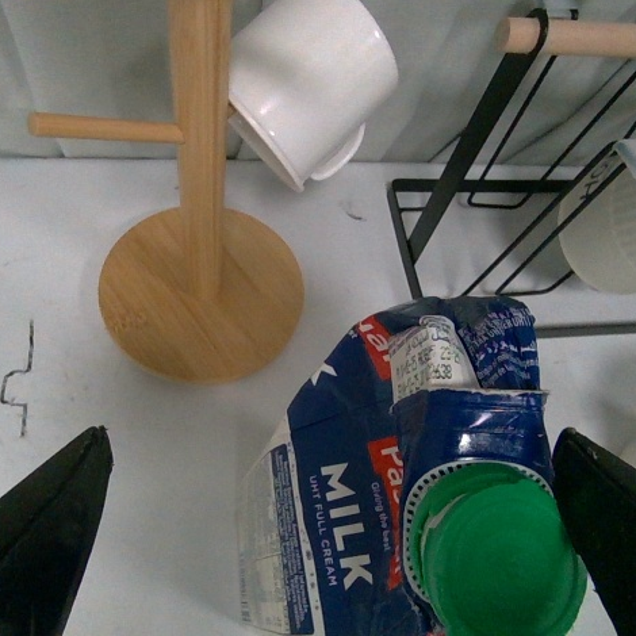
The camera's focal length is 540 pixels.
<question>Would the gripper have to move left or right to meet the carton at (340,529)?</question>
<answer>Right, as far as I can tell.</answer>
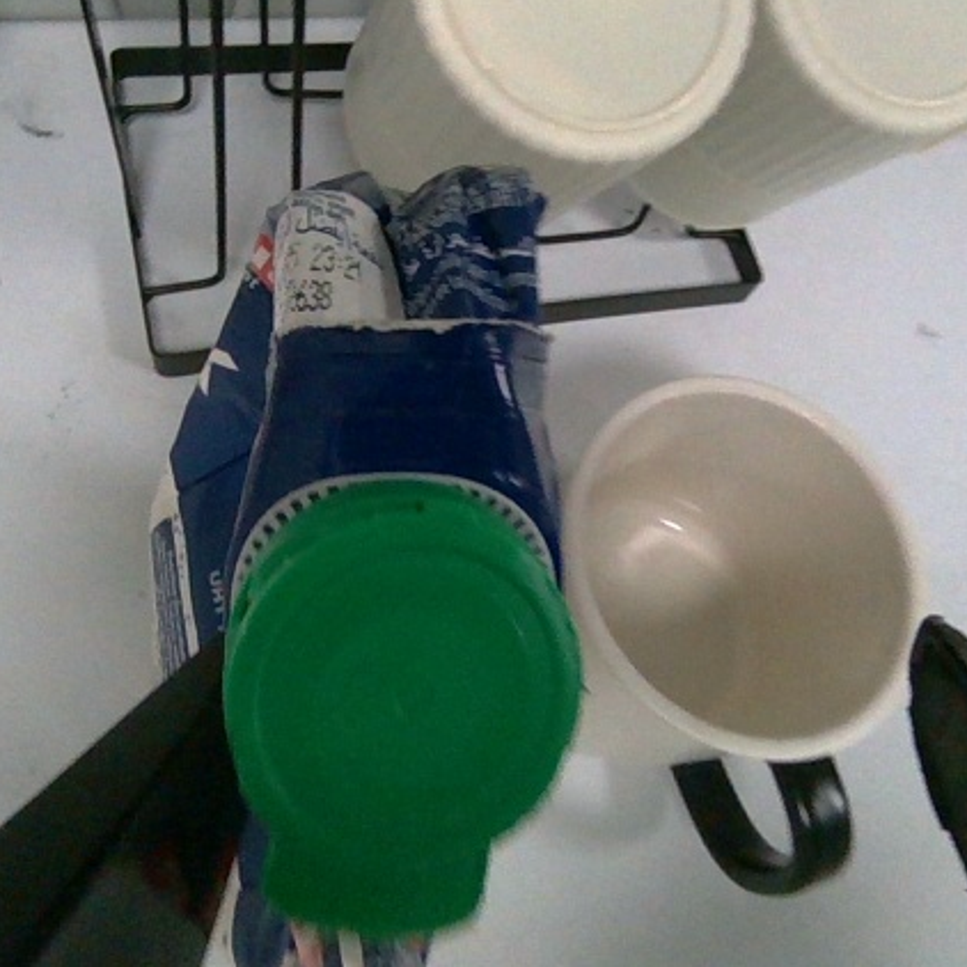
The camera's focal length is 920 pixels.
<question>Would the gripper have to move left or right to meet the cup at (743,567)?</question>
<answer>Right, as far as I can tell.</answer>
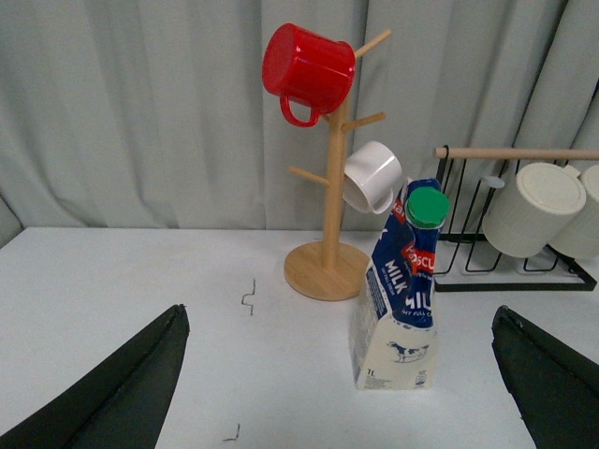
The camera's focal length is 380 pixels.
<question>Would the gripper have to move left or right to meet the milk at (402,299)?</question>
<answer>Right, as far as I can tell.</answer>
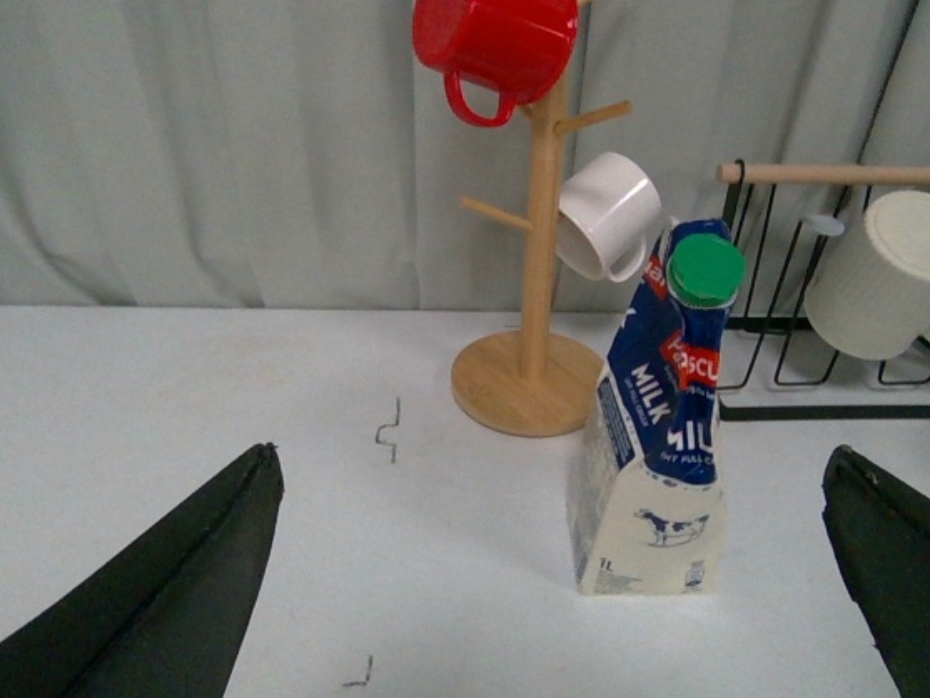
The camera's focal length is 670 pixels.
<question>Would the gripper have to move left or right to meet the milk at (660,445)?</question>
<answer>Right, as far as I can tell.</answer>
